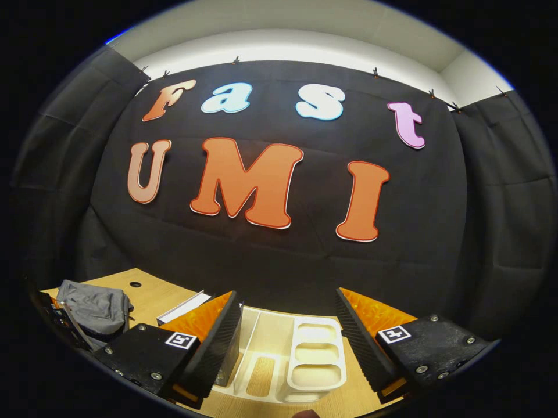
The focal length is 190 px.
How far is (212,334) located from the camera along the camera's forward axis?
0.07 meters

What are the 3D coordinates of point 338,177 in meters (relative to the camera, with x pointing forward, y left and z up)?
(0.575, -0.193, 0.115)

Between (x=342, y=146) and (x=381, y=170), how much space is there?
16.6cm

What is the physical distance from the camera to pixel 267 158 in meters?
0.59

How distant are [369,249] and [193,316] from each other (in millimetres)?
603

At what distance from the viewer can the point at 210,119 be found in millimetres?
617

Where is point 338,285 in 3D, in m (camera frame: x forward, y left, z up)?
(0.578, -0.209, -0.303)

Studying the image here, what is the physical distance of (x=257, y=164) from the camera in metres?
0.59

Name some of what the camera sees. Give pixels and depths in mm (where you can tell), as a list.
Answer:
- schoolbag [96,308]
- bookshelf [307,353]: 233 mm
- black cloth wall [279,255]: 594 mm
- book [183,308]

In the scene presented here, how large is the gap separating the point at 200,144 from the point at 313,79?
0.57 meters

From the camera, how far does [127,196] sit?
0.65 m

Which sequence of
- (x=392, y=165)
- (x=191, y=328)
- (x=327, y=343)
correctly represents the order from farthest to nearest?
(x=392, y=165)
(x=327, y=343)
(x=191, y=328)

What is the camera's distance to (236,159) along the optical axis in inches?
23.44

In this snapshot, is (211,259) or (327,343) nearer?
(327,343)

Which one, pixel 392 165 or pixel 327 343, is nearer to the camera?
pixel 327 343

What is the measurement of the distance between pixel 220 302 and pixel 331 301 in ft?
1.99

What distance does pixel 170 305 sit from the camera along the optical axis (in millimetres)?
495

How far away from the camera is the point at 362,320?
83 millimetres
